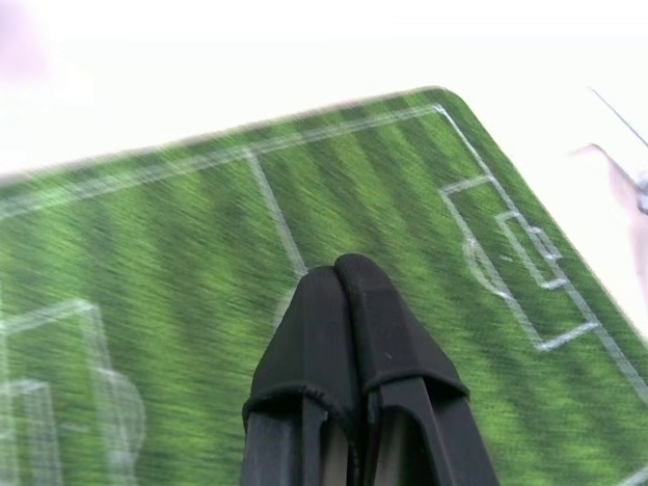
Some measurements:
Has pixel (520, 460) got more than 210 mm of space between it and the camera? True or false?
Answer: false
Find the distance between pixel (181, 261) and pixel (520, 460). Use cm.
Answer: Best guess: 12.8 cm.
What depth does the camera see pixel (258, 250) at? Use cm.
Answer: That's 14.6 cm.
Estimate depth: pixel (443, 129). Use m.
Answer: 0.202 m.
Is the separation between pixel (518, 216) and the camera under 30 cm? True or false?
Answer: true
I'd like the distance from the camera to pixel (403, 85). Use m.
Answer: It's roughly 0.219 m from the lens.
